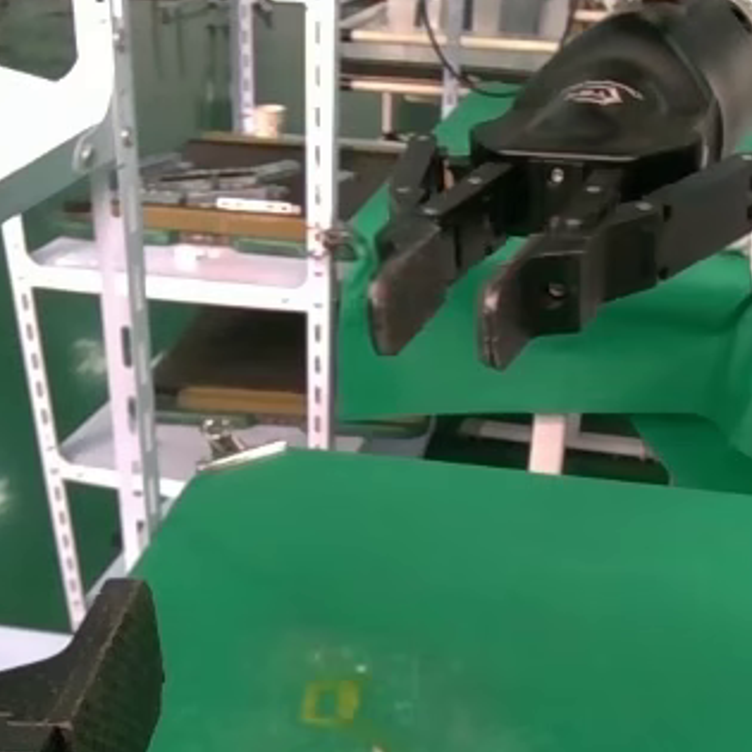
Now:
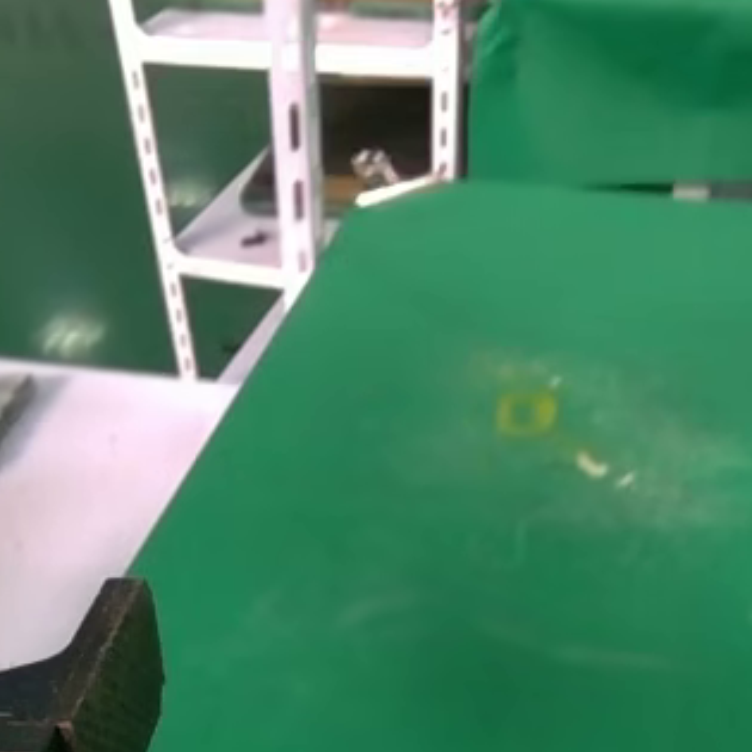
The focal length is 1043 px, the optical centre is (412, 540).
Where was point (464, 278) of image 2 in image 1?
[291, 551]
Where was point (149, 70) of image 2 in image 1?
[38, 294]
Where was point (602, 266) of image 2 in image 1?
[422, 540]
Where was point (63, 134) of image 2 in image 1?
out of view
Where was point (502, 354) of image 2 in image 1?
[316, 636]
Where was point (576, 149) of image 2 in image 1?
[439, 382]
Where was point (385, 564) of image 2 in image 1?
out of view
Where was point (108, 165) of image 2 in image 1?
[10, 354]
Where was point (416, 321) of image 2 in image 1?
[239, 598]
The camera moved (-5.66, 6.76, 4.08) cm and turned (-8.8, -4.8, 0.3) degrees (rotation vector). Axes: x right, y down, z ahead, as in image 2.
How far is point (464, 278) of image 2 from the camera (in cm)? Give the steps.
Match in image 1: (291, 551)
Lens distortion: small
With the camera's turn undone = (291, 551) rotated by (8.8, 4.8, -0.3) degrees = (378, 391)
Disparity in y = 391 - 278 = 113 px
Pixels from centre = 391 - 540 = -149 px
Depth = (focal length * move down - pixels from centre * move ahead) / disparity = (1043 * 6.76 - (-149) * 4.08) / 113 = (7050.68 - (-607.92)) / 113 = 7658.6 / 113 = 67.8 cm
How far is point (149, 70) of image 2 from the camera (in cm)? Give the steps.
Match in image 1: (38, 294)
Lens distortion: small
With the camera's turn undone = (38, 294) rotated by (8.8, 4.8, -0.3) degrees = (117, 128)
Disparity in y = 128 - 70 = 58 px
Pixels from centre = 128 - 540 = -412 px
Depth = (focal length * move down - pixels from centre * move ahead) / disparity = (1043 * 6.76 - (-412) * 4.08) / 58 = (7050.68 - (-1680.96)) / 58 = 8731.64 / 58 = 150.5 cm
